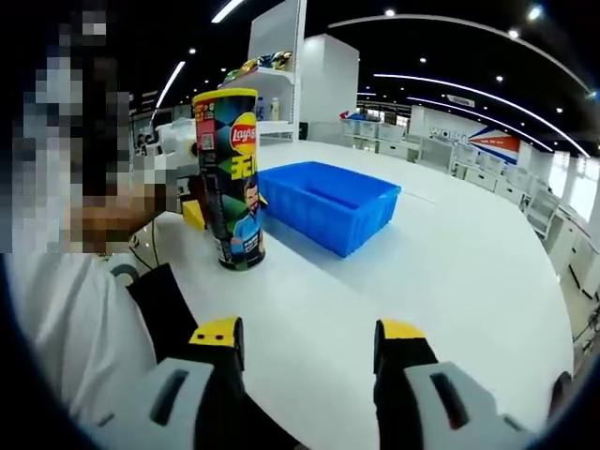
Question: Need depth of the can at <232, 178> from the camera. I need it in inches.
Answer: 7in.

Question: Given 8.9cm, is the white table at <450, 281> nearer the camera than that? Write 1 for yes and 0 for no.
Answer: 0

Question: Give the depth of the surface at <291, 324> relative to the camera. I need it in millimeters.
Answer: 174mm.

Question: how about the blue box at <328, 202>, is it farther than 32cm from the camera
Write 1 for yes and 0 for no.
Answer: 0

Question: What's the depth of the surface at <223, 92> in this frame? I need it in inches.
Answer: 5in.

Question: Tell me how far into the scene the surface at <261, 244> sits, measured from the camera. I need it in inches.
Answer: 10in.

